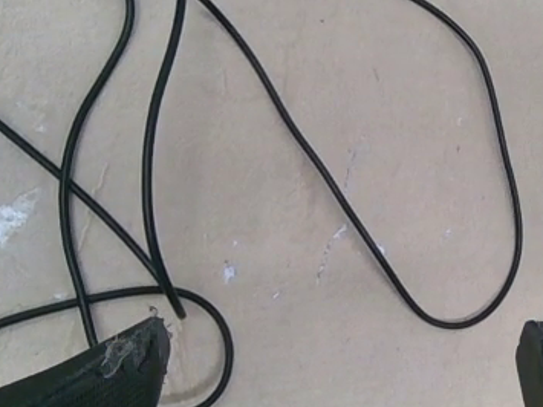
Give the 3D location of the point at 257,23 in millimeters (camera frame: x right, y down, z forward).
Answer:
(-5, -80, 303)

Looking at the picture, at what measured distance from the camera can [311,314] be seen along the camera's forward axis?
0.956ft

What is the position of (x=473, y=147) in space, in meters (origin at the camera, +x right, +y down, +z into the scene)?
(0.103, -0.029, 0.326)

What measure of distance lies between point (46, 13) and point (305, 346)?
0.17 metres

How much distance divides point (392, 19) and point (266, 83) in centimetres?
7.6

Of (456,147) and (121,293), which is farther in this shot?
(456,147)

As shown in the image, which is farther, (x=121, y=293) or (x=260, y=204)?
(x=260, y=204)

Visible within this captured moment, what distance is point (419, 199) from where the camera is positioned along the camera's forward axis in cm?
31.4

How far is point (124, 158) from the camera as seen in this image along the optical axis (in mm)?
280

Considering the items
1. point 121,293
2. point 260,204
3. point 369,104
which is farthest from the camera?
point 369,104

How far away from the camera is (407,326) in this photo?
0.995 ft

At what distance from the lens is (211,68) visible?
0.966 ft

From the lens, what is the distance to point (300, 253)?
0.29 m

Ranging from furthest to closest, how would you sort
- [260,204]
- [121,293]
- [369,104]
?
[369,104] > [260,204] > [121,293]

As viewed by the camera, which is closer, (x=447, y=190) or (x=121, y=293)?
(x=121, y=293)

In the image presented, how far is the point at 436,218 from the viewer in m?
0.32

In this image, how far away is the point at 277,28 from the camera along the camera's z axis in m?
0.30

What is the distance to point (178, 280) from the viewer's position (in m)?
0.28

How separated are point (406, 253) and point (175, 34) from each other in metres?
0.14

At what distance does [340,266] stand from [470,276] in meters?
0.07

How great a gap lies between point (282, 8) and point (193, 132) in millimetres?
72

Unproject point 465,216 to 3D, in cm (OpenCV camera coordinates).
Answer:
(9.7, 0.6, 31.9)

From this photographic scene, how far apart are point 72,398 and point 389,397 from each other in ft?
0.70
